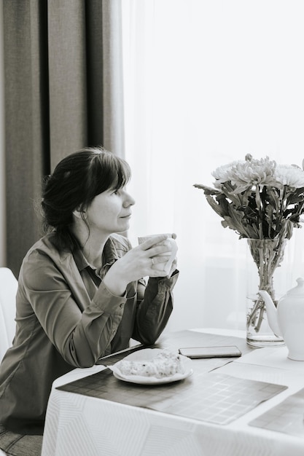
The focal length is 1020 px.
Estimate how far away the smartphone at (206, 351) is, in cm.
235.9
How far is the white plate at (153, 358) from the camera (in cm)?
213.0
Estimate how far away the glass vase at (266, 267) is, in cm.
244.1
